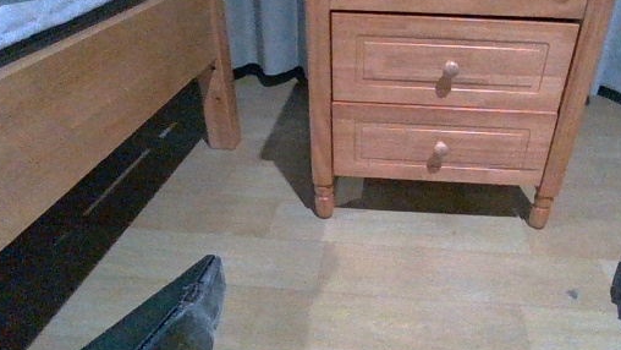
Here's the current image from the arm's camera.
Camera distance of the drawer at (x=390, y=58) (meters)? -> Approximately 0.727 m.
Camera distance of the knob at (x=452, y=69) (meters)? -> Approximately 0.730 m.
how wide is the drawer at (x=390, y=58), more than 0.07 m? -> Yes.
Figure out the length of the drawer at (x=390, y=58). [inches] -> Approximately 13.8 in.
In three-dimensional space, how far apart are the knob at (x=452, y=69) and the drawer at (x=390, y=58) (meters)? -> Approximately 0.095 m.
